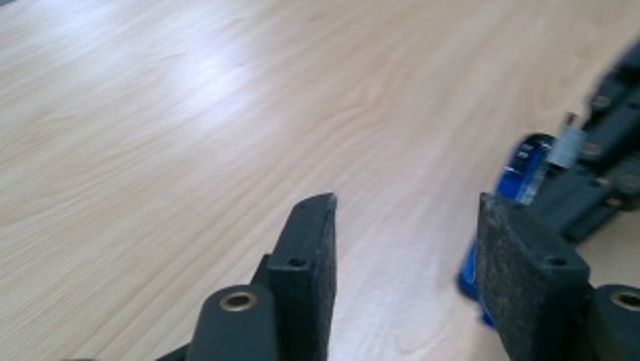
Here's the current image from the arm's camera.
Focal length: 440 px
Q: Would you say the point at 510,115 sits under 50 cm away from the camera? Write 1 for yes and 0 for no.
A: 1
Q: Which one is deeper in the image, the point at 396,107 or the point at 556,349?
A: The point at 396,107.
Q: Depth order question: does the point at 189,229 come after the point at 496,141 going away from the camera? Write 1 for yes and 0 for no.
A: 0
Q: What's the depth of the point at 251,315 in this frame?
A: 7.1 cm.
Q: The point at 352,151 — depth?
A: 30.2 cm.
